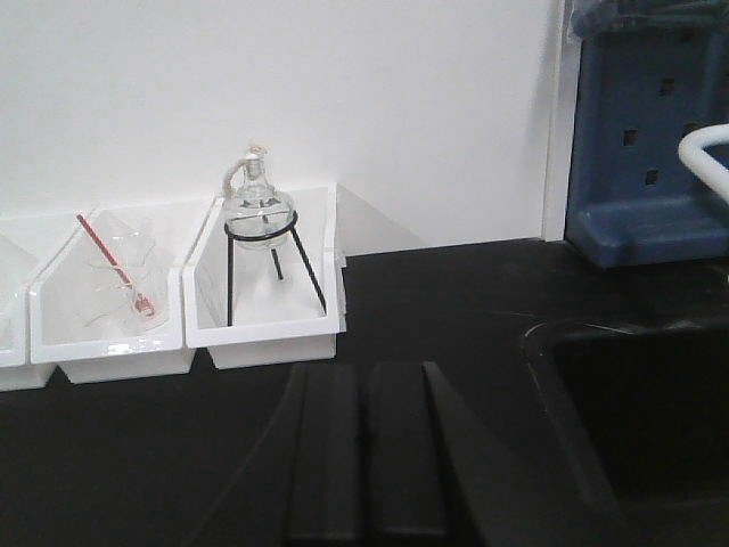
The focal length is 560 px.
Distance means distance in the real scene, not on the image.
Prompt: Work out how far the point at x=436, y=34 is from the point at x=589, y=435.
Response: 445 mm

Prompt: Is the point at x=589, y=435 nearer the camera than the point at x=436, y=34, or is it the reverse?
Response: The point at x=589, y=435

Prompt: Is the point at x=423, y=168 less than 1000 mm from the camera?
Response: Yes

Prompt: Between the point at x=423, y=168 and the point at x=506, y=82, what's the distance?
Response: 140 mm

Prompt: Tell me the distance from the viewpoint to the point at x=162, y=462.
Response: 513 mm

